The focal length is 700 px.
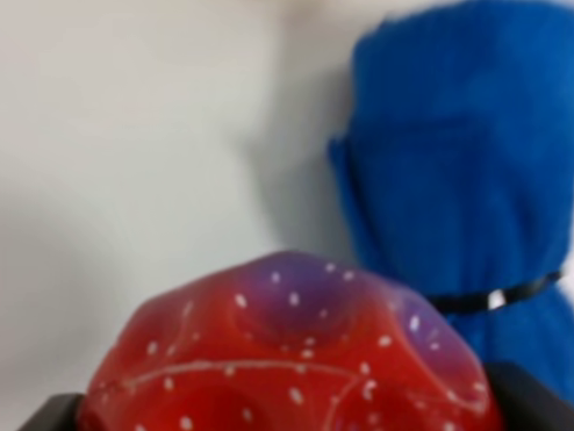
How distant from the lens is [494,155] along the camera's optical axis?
16.4 centimetres

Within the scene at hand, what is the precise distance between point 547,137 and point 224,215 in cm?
9.1

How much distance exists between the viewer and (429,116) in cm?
16.6

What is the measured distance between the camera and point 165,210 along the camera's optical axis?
0.204 meters

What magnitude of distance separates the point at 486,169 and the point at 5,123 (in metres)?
0.127

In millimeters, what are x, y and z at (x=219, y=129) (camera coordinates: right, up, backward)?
(-20, 25, -205)

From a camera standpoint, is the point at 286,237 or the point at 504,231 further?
the point at 286,237

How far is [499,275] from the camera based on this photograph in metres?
0.174

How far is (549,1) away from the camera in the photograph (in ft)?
0.536

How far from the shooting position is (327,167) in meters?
0.213

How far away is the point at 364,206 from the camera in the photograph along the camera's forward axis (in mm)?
183

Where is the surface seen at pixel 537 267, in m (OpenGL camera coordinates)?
(0.061, -0.013, -0.176)

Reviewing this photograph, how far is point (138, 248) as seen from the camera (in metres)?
0.203

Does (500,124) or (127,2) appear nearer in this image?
(500,124)

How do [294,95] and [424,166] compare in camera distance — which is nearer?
[424,166]

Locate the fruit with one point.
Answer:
(291, 401)

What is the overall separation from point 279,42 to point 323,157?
0.036m

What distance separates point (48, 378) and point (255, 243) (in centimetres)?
7.1
